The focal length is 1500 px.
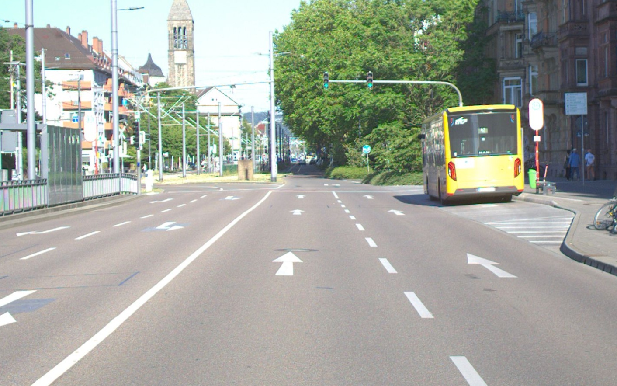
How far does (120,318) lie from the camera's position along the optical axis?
15.0 m

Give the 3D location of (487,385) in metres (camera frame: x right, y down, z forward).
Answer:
(1.28, 1.36, 10.68)

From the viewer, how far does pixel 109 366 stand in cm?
1148

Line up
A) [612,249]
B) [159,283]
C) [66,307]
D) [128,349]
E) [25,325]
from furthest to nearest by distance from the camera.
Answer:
[612,249]
[159,283]
[66,307]
[25,325]
[128,349]

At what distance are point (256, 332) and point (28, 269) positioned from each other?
1001 cm

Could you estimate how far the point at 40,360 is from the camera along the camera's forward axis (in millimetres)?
11956

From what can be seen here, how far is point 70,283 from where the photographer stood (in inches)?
785

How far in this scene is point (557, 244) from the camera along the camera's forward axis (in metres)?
28.2

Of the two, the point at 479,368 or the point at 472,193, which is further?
the point at 472,193

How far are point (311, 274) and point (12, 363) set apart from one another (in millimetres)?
9177

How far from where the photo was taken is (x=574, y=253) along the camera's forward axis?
84.2ft

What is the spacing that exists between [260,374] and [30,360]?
2099 mm

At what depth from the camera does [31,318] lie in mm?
15384

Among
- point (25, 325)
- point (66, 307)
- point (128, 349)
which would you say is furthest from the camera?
point (66, 307)

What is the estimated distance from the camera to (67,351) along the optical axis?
12.5 m

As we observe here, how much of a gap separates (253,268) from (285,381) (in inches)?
431

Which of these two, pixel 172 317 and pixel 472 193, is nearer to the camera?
pixel 172 317

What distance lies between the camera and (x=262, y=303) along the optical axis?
54.2 ft

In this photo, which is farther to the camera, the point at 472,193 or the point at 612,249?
the point at 472,193

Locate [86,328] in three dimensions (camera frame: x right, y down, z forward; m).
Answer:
(-2.10, 1.27, 14.26)

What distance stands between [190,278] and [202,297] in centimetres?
268

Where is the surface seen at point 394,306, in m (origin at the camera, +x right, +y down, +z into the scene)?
(0.94, 1.23, 16.36)

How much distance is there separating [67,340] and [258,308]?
311cm
